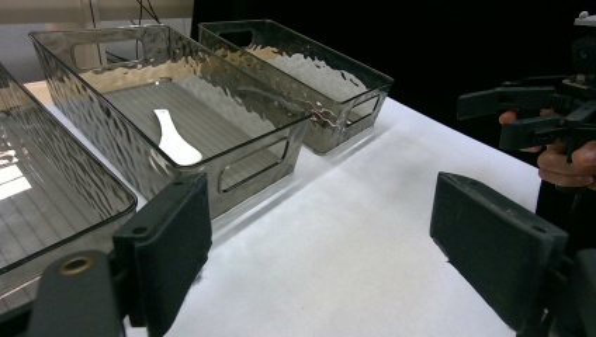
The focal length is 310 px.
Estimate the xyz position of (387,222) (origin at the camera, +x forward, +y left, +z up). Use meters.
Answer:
(0.321, -0.096, -0.058)

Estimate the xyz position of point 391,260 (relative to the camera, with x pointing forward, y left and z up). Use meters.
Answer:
(0.283, -0.088, -0.086)

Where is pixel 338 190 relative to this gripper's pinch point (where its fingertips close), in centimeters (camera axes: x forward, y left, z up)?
(23.1, -3.6, -1.8)

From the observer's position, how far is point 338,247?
0.280 meters

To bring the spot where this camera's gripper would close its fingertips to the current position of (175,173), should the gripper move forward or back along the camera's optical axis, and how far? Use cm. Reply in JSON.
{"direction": "forward", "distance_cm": 9.8}

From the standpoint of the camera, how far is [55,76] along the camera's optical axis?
0.987ft

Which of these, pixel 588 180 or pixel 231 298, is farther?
pixel 588 180

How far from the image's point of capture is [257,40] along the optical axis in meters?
0.545

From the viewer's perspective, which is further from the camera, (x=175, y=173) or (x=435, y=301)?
(x=435, y=301)

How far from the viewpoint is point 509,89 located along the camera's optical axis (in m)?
0.308

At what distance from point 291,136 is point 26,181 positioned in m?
0.232

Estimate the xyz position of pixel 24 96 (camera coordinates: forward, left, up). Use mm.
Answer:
(237, 213, 57)

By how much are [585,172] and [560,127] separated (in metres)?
0.092

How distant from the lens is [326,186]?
0.345m

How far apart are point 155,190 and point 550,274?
247mm

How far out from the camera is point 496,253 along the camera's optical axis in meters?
0.075

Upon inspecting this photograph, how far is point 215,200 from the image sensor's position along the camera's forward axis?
25.4 cm

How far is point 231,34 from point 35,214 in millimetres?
380

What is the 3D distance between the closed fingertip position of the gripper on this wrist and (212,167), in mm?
134

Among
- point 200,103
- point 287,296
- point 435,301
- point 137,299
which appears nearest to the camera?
point 137,299

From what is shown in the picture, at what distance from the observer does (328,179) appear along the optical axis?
35.4 cm

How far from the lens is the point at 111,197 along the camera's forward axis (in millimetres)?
201

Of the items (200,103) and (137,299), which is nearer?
(137,299)

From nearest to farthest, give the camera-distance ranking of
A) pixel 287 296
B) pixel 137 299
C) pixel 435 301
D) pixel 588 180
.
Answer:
pixel 137 299 → pixel 287 296 → pixel 435 301 → pixel 588 180

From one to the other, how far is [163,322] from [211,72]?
35.9 centimetres

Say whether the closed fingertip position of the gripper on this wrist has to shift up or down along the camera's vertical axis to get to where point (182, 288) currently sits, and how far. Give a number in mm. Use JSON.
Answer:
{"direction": "down", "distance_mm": 24}

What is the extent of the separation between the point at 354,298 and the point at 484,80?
645mm
